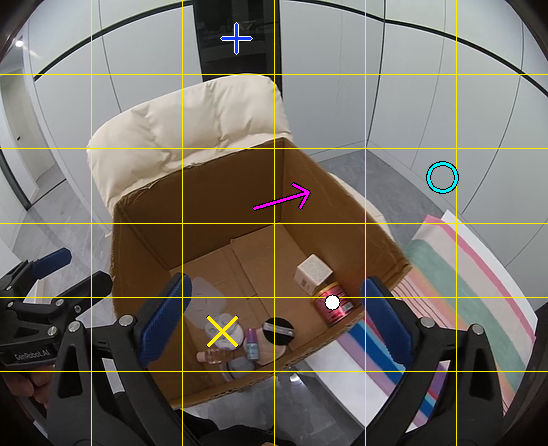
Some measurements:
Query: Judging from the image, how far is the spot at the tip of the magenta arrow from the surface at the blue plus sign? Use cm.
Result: 79.8 cm.
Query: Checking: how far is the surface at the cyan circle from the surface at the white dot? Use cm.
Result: 119.1 cm.
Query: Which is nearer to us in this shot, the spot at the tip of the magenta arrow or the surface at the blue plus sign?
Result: The spot at the tip of the magenta arrow.
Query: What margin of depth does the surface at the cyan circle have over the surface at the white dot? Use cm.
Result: 65.0 cm.
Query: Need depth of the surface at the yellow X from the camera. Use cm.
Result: 30.5 cm.
